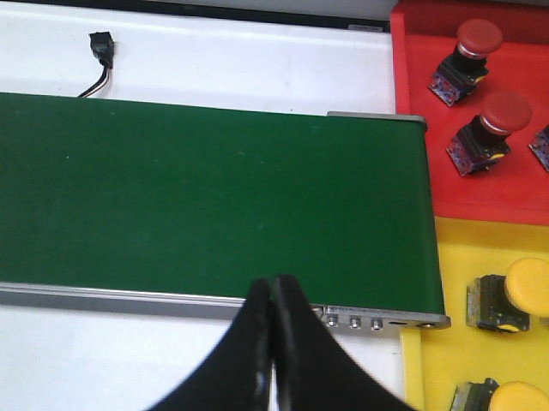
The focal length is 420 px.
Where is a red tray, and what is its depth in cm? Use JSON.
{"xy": [509, 193], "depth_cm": 38.0}
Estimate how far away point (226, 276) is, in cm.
27.4
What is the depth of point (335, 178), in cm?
30.8
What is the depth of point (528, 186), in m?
0.384
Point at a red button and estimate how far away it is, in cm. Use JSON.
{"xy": [479, 34], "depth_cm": 36.3}
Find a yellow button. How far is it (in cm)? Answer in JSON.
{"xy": [527, 280], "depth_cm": 26.7}
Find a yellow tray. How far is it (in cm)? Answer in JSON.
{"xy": [458, 354], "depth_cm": 31.8}
